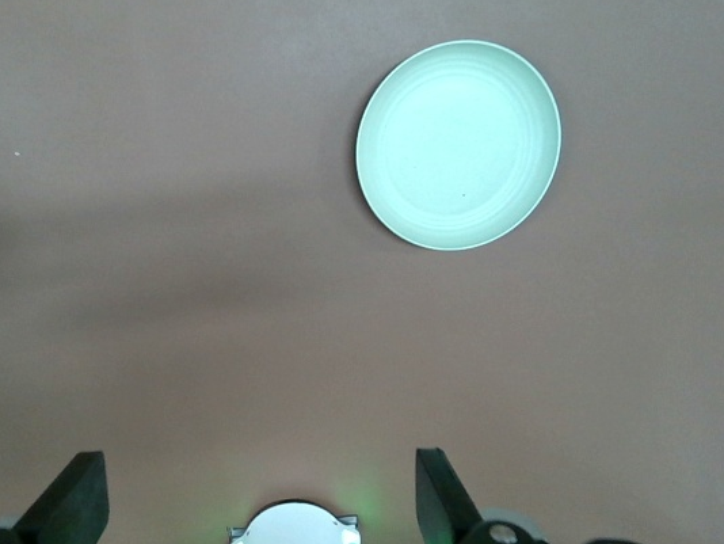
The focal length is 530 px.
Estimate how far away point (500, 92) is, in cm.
56.7
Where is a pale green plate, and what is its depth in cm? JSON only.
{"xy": [460, 129], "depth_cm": 57.9}
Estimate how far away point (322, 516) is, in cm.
72.9
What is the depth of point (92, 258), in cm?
62.3
